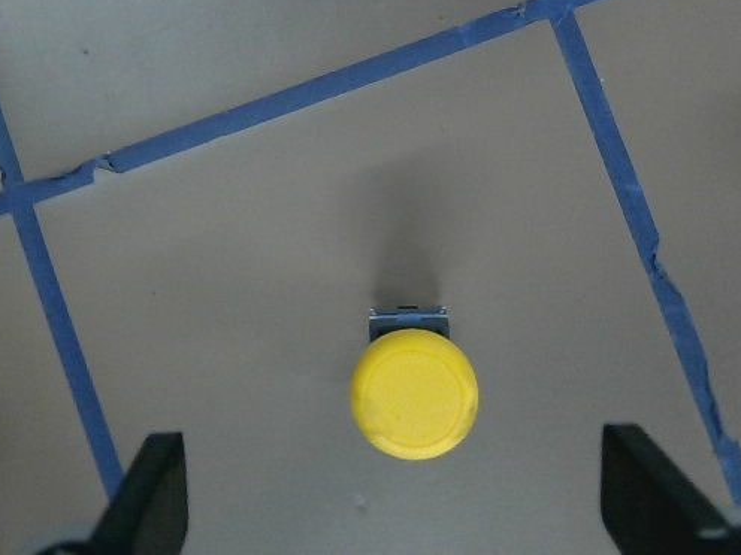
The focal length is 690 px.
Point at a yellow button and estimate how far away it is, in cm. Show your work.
Location: (413, 384)
Edges: (414, 328), (414, 458)
Apparent span = 458 − 328 = 130 px
True span ≈ 4.2 cm
Distance from the camera = focal length × true span ÷ apparent span = 690 × 4.2 ÷ 130 = 22.3 cm
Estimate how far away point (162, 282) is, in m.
0.30
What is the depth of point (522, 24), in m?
0.28
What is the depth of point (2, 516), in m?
0.30
